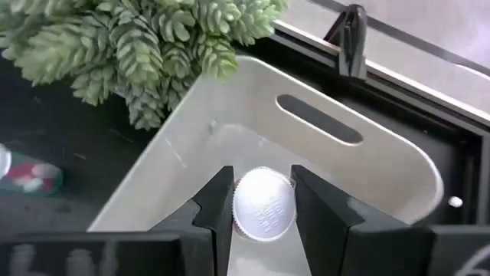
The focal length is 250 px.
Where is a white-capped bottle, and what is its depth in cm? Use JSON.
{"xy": [263, 203], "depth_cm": 9.2}
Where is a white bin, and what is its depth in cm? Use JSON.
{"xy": [367, 165], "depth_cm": 15.3}
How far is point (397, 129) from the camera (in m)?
0.224
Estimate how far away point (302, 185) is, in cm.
9.1
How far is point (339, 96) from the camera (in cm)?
22.9
